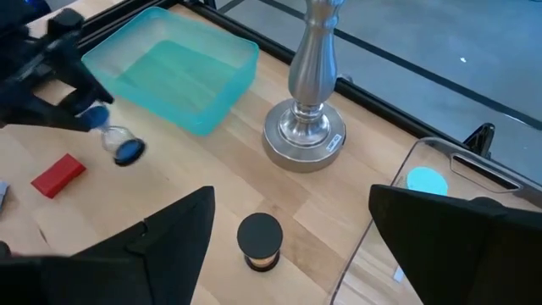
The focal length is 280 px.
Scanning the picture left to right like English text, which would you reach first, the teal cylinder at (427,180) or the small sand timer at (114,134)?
the small sand timer

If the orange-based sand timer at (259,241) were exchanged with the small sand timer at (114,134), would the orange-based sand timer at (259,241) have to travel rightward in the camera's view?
no

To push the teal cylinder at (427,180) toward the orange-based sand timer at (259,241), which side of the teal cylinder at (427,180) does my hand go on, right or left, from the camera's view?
right

